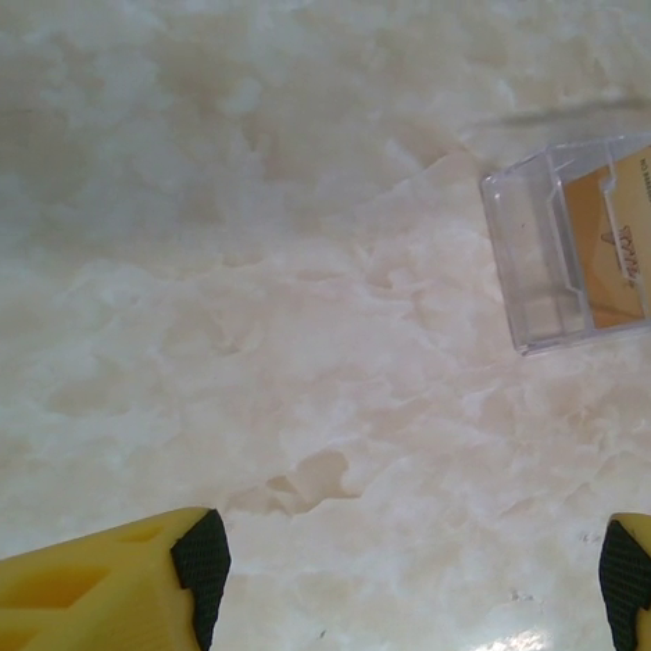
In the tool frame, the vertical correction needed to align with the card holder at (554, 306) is 5.4 centimetres down.
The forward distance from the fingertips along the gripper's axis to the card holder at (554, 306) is 23.2 centimetres.
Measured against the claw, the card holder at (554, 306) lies right.
